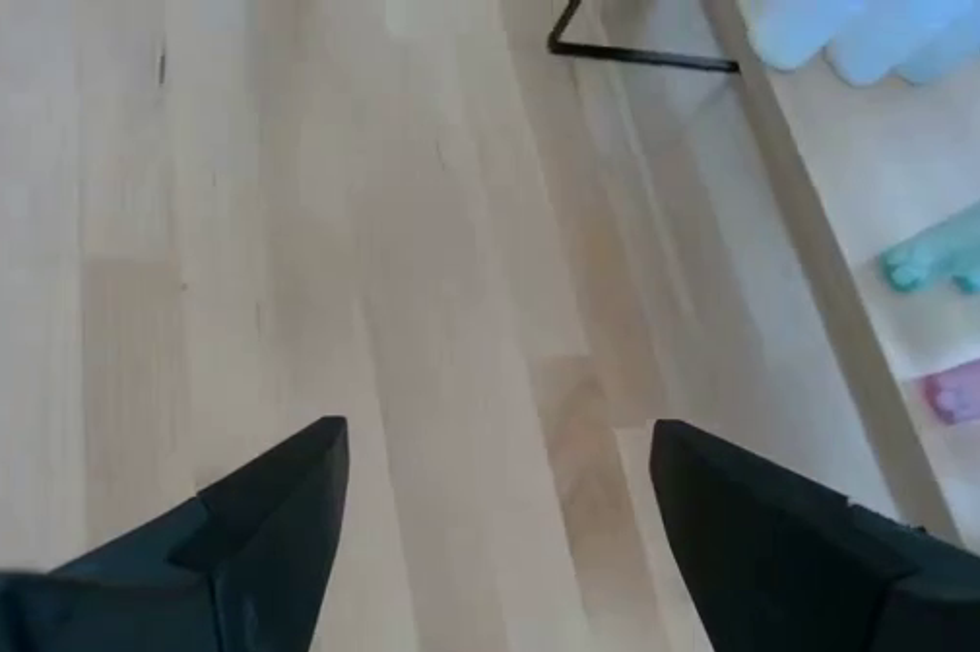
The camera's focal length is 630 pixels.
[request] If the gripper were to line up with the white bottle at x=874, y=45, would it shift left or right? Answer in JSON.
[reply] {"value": "right"}
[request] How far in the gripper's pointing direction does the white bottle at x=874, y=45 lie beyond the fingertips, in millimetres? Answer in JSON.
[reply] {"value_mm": 250}
